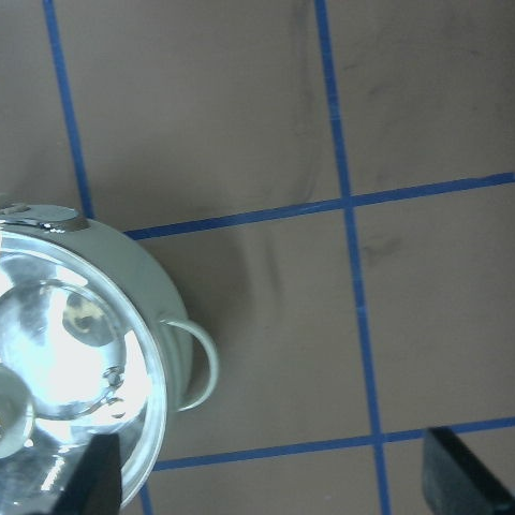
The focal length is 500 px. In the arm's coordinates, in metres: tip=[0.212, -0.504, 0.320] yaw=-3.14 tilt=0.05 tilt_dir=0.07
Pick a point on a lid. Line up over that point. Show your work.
Lid: pixel (19, 354)
Spot straight below the gripper: (262, 285)
Error right in the picture ≈ -0.201 m
Error up in the picture ≈ -0.044 m
Picture right, in the arm's axes = (cos(yaw), sin(yaw)) = (cos(-3.14), sin(-3.14)) = (-1.000, -0.002)
Picture up, in the arm's axes = (-sin(yaw), cos(yaw)) = (0.002, -1.000)
Move = error right · picture right + error up · picture up = -0.201 · (-1.000, -0.002) + (-0.044) · (0.002, -1.000) = (0.201, 0.044) m
New position = tip + move = (0.212, -0.504) + (0.201, 0.044) = (0.413, -0.460) m
Distance to move = √(0.201² + 0.044²) = 0.206 m
Lined up before the move (within 0.02 m)? 0.206 ≥ 0.02, so no
